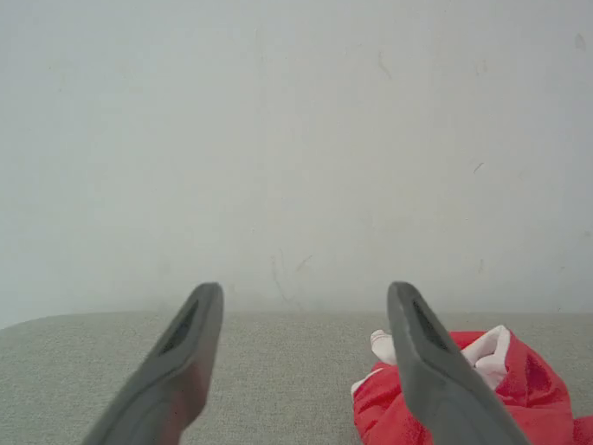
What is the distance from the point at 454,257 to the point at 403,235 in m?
0.074

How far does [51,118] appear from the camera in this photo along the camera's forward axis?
48.4 centimetres

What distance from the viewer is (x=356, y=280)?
1.773 ft

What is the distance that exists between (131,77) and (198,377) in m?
0.449

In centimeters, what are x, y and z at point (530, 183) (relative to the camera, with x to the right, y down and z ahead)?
(27.1, -4.6, 48.3)

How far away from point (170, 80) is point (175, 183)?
11.2 cm

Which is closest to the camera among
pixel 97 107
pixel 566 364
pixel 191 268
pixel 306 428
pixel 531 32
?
pixel 306 428

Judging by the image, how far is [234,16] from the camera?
439mm

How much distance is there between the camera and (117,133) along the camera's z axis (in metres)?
0.486

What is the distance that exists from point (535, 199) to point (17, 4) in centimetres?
58.8

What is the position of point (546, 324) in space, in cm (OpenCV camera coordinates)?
(25.0, 10.1, 40.0)

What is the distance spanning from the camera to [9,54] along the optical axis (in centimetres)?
46.1

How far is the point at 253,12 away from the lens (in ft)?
1.435

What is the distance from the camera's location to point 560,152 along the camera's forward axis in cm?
46.9

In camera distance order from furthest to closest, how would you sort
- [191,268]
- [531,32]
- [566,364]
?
1. [191,268]
2. [531,32]
3. [566,364]

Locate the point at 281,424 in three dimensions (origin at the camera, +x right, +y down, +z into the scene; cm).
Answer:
(-1.0, 14.1, 28.3)

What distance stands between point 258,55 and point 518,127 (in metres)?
0.289

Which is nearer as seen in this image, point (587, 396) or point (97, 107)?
point (587, 396)

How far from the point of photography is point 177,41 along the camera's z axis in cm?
45.1

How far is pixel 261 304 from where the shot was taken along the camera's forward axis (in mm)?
562

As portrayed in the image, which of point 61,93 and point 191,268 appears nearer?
point 61,93

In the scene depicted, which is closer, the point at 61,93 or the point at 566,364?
the point at 566,364

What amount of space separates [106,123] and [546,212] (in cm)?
51.5
